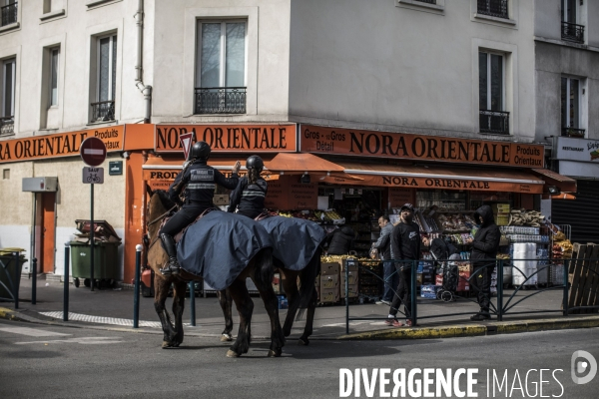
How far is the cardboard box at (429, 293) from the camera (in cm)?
1435.2
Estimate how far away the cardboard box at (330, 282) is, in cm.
1497.7
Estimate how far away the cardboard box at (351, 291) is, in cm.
1526.6
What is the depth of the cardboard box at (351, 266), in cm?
1504.3
